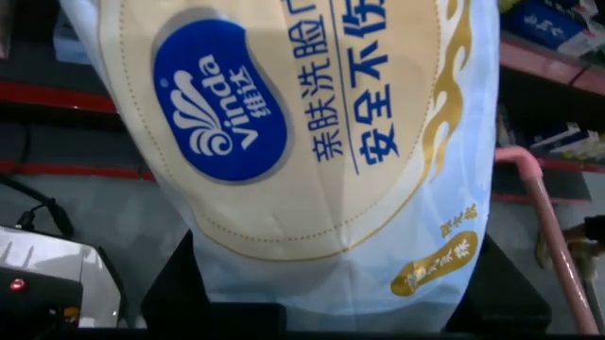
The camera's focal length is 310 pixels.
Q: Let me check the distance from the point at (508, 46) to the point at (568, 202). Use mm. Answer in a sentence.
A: From the point at (508, 46) to the point at (568, 202) it is 1697 millimeters.
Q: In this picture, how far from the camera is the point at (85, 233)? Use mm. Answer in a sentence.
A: From the lens, the point at (85, 233) is about 983 millimeters away.
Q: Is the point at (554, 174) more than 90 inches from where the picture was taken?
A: No.
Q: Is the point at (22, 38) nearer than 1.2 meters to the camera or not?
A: Yes.
